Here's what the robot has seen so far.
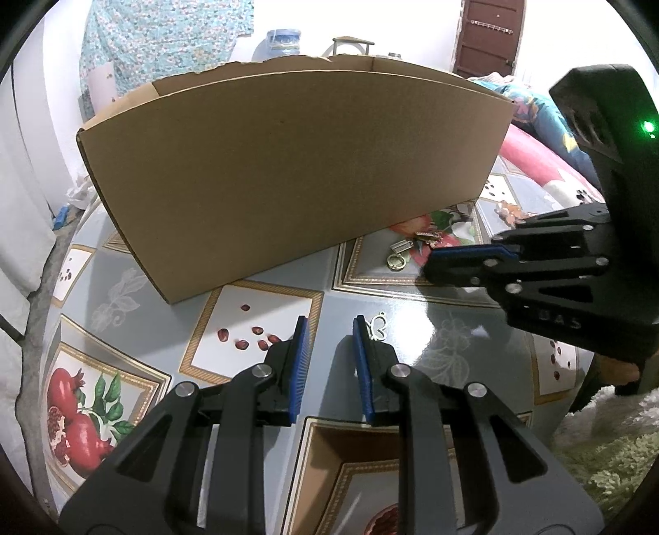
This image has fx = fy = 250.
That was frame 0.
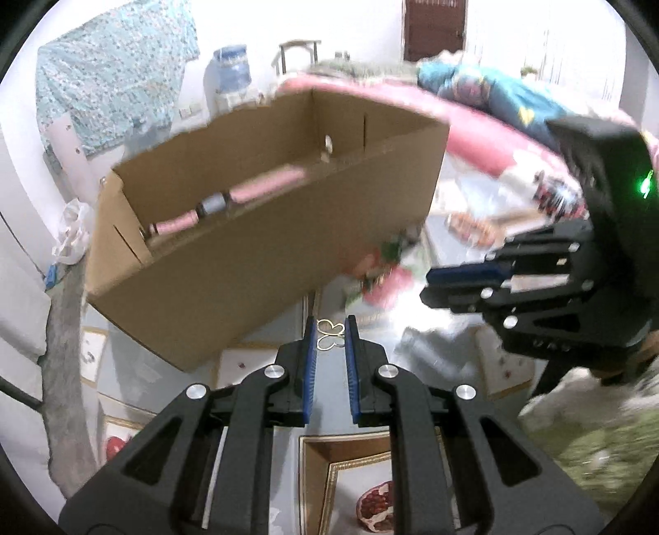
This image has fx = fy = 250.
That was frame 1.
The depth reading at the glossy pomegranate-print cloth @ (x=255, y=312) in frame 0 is 0.138 m.
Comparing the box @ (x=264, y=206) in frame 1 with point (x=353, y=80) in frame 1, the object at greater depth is point (x=353, y=80) in frame 1.
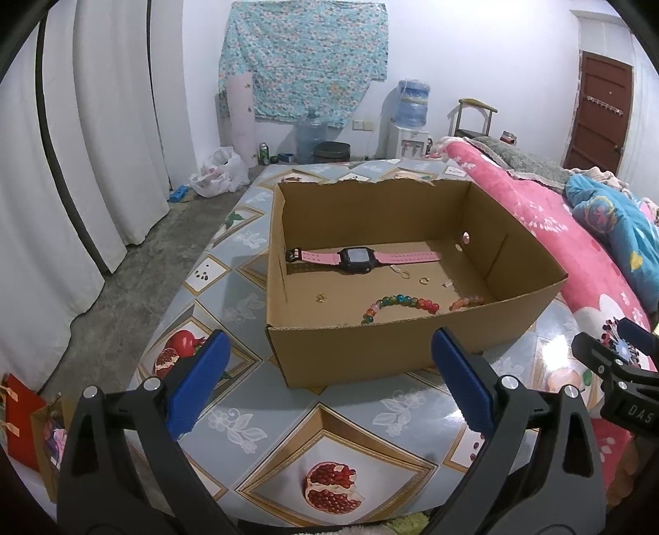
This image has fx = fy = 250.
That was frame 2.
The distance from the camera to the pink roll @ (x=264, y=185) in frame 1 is 0.321 m.
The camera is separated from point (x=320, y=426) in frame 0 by 0.099 m.
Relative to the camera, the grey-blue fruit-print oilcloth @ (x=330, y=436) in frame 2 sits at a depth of 0.189 m.
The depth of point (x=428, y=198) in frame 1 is 0.252 m.
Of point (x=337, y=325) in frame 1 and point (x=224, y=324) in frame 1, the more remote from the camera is point (x=337, y=325) in frame 1.
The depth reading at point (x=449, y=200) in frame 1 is 0.291 m.
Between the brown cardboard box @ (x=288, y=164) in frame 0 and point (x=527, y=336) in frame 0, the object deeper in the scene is point (x=527, y=336) in frame 0.
